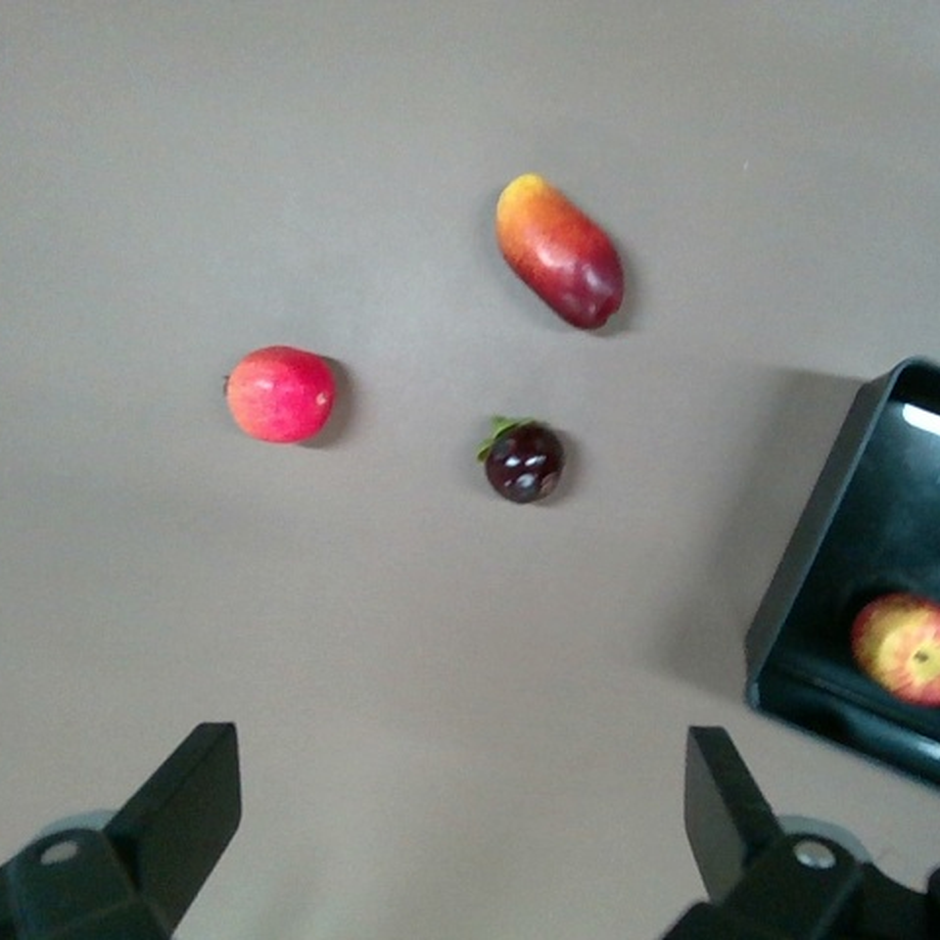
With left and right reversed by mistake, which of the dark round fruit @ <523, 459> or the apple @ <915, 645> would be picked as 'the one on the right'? the dark round fruit
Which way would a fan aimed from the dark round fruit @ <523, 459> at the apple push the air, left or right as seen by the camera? right
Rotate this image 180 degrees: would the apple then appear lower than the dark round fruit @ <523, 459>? no
